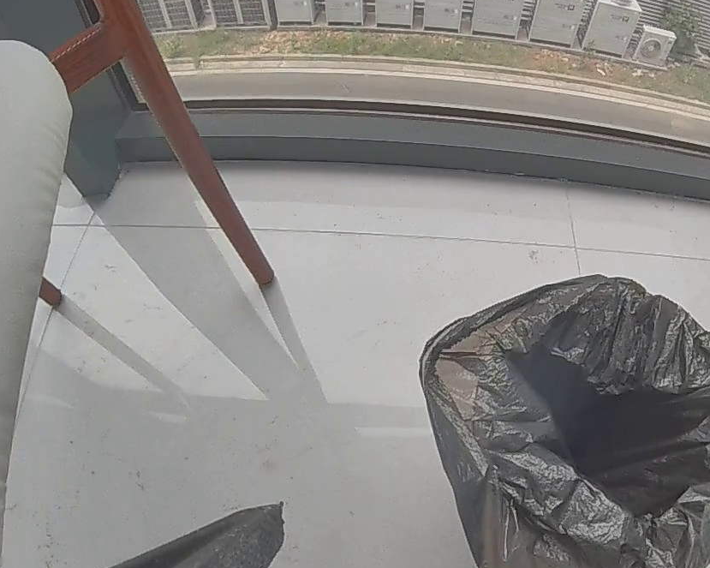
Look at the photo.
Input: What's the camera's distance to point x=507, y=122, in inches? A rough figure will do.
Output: Maybe 27 in.
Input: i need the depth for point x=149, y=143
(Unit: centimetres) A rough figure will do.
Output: Roughly 75 cm from the viewpoint.
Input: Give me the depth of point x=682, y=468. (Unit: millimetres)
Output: Somewhere near 280 mm.
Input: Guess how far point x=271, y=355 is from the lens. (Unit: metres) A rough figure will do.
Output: Roughly 0.58 m.
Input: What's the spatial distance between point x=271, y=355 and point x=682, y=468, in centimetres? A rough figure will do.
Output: Roughly 48 cm.
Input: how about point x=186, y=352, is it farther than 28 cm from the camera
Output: Yep.
